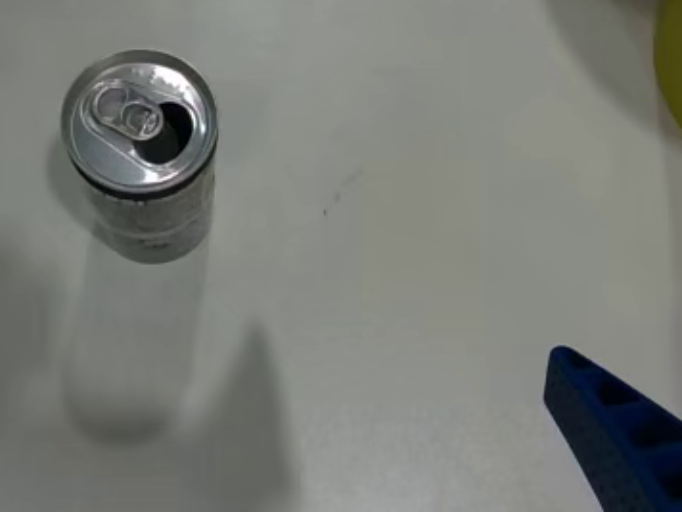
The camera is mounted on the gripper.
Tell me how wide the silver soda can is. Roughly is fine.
About 2 in.
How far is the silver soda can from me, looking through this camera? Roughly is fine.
About 10 in.
